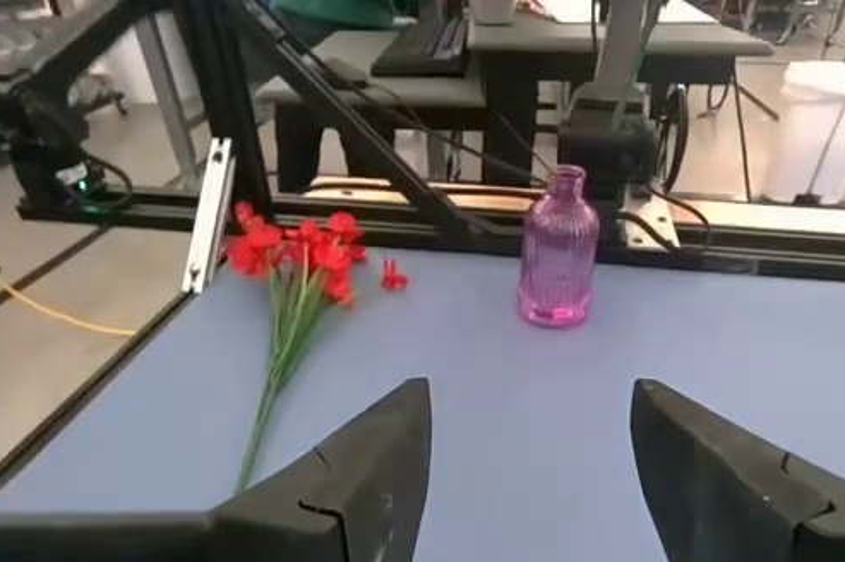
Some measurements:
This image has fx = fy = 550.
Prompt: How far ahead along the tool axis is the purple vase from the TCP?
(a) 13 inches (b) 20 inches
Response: a

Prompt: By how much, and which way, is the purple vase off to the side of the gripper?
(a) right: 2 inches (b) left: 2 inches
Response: a

